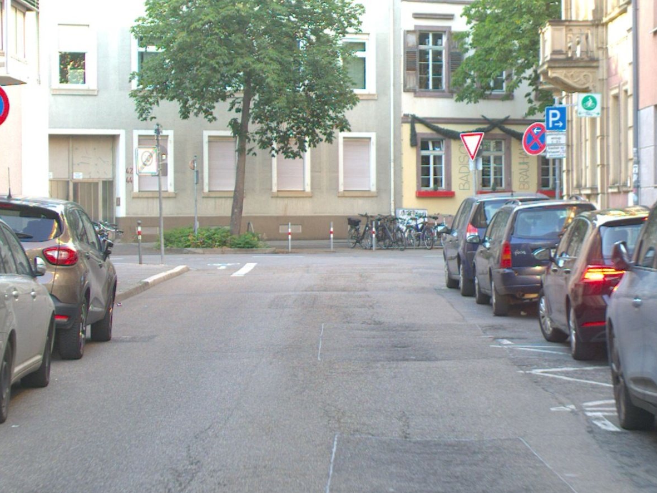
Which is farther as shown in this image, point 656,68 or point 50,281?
point 656,68

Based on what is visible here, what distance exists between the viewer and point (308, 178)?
67372mm

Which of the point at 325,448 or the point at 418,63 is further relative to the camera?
the point at 418,63

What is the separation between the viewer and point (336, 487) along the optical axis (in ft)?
32.7

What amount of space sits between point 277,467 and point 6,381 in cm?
276

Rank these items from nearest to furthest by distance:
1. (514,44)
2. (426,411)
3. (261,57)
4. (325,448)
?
(325,448), (426,411), (261,57), (514,44)

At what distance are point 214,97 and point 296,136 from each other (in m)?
4.76

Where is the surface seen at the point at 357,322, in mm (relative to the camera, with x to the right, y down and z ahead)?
(362, 944, 23767)

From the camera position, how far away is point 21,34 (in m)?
29.3

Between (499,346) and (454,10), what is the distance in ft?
166

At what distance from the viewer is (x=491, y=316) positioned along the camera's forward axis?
81.6ft

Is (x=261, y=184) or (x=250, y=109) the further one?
(x=250, y=109)

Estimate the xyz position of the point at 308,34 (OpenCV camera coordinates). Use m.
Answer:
(-0.64, -6.72, 60.93)

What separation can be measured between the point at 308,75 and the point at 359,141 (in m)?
9.55

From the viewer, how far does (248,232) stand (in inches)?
2369

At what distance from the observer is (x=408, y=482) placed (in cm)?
1033

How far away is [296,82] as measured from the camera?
57617 millimetres

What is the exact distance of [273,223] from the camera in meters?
66.7

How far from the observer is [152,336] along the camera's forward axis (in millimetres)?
22012

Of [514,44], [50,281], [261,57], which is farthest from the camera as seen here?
[514,44]

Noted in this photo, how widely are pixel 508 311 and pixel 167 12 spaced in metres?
40.5

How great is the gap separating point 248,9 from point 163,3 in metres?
8.96

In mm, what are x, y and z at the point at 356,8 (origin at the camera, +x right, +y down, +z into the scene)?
(894, -7506, 60528)
